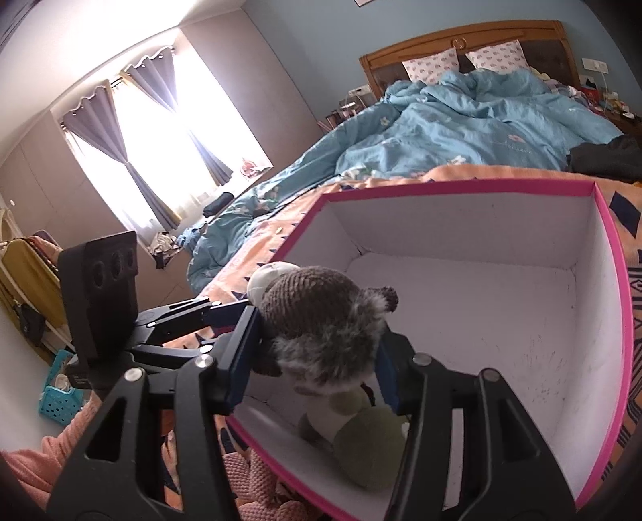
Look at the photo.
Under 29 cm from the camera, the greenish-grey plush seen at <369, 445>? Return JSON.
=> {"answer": true}
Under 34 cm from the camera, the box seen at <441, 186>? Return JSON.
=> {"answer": true}
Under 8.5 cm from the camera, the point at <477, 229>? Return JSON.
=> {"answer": false}
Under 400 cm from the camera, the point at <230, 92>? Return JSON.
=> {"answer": true}
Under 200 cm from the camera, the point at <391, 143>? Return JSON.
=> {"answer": true}
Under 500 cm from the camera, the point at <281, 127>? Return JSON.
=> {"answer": true}
